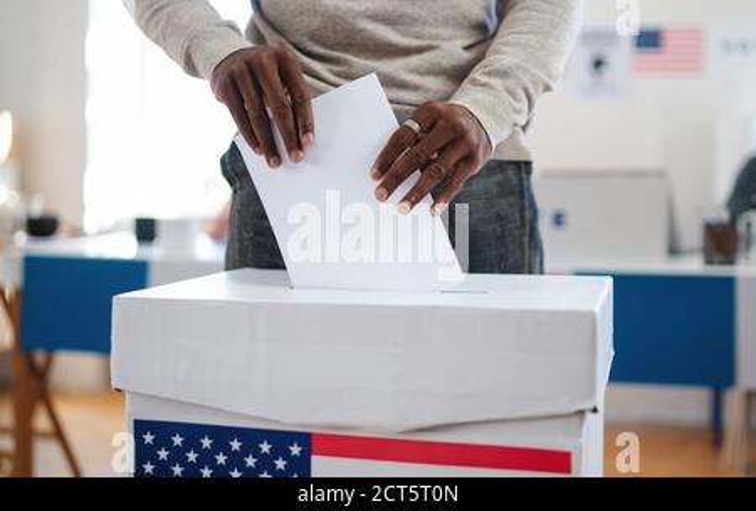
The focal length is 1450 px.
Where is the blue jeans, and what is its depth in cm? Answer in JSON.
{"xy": [483, 199], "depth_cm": 158.9}
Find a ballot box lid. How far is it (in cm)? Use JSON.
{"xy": [368, 350], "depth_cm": 119.2}
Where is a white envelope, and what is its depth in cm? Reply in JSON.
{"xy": [348, 204], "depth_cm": 131.1}
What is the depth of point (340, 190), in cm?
131.5
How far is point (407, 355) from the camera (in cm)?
118.3
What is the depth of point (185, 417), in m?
1.245
